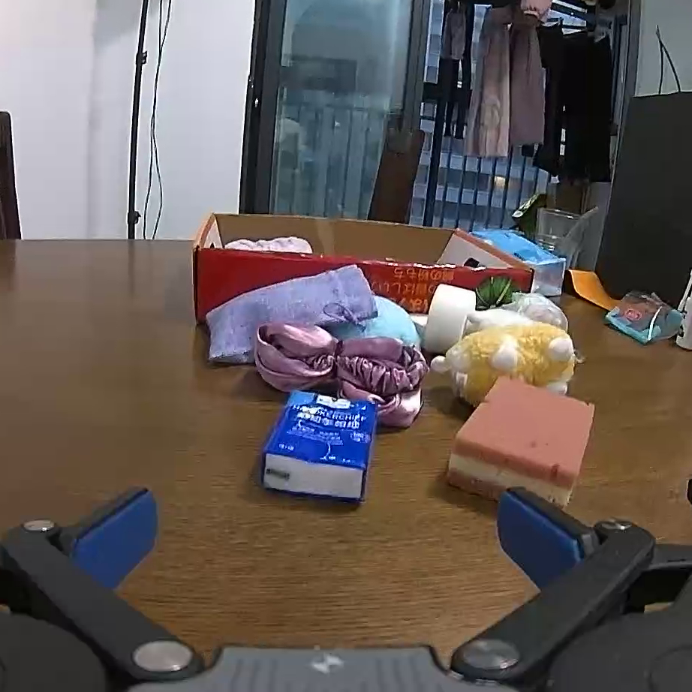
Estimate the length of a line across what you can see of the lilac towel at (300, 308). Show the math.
Physical size ≈ 13.3 cm
Endpoints: (211, 340), (368, 284)
Apparent size = √((368 - 211)² + (340 - 284)²) = 167 px
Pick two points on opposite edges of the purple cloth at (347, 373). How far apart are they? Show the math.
Physical size ≈ 11.2 cm
Endpoints: (255, 355), (420, 388)
Apparent size = √((420 - 255)² + (388 - 355)²) = 168 px
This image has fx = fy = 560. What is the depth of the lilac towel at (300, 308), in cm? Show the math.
Depth = focal length × physical size / apparent size = 560 × 13.3 / 167 = 44.6 cm
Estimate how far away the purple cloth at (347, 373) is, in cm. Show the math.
Depth = focal length × physical size / apparent size = 560 × 11.2 / 168 = 37.3 cm
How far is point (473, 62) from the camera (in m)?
3.072
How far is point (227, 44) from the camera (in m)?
1.817
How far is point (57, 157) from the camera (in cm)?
157.9
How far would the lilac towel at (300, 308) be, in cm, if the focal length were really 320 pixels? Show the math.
Depth = focal length × physical size / apparent size = 320 × 13.3 / 167 = 25.5 cm
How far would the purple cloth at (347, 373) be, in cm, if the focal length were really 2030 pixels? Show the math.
Depth = focal length × physical size / apparent size = 2030 × 11.2 / 168 = 135.3 cm
